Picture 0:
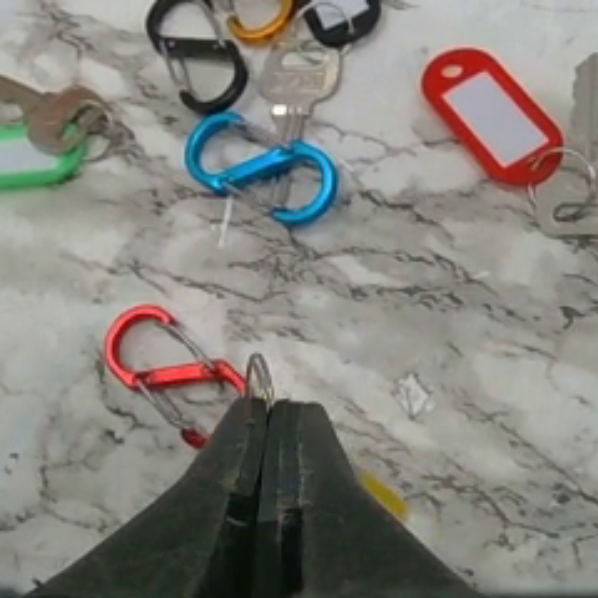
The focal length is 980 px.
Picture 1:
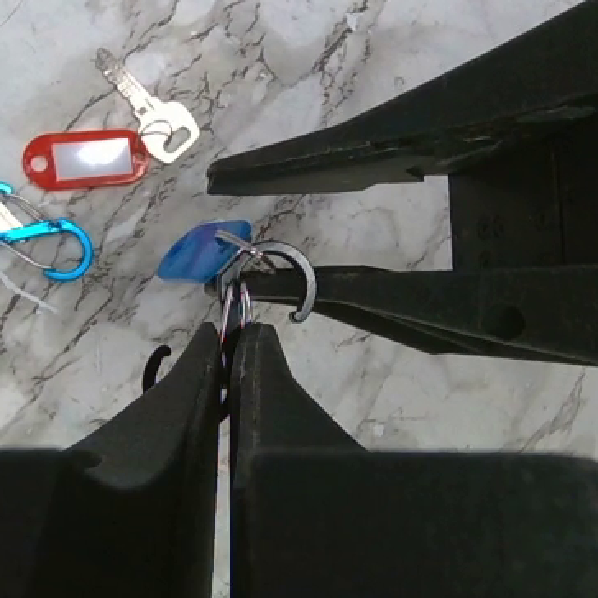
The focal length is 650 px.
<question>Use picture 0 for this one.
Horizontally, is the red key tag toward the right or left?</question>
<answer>right</answer>
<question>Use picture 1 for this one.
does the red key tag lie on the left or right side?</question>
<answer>left</answer>
